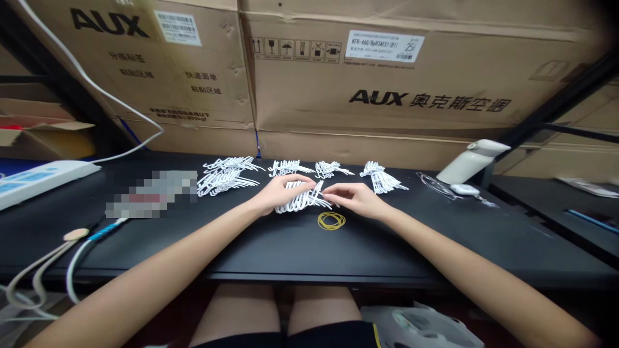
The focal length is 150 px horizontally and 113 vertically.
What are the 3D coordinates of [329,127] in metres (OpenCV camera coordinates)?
(0.060, -0.177, 0.433)

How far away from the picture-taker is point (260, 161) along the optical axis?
1.763 feet

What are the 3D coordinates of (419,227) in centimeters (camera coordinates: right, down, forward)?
(17.1, 10.8, 23.5)

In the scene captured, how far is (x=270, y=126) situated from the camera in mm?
432

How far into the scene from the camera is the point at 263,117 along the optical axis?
41.3 centimetres

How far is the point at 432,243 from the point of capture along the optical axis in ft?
0.72

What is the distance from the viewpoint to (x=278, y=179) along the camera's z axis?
283mm

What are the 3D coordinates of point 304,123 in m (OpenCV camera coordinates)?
(-0.011, -0.188, 0.423)

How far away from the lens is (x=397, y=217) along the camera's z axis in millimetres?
245

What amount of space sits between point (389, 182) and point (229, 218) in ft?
1.18

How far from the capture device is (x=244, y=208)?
23.0cm

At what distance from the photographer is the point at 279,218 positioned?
317mm

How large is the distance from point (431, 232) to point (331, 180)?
253 mm

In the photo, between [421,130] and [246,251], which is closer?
[246,251]

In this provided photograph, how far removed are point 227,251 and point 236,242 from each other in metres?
0.02

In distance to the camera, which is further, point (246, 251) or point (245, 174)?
point (245, 174)

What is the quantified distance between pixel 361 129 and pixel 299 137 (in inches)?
7.11

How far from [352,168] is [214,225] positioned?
0.42 metres

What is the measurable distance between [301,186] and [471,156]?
0.49 m

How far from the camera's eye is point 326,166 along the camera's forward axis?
1.479 ft
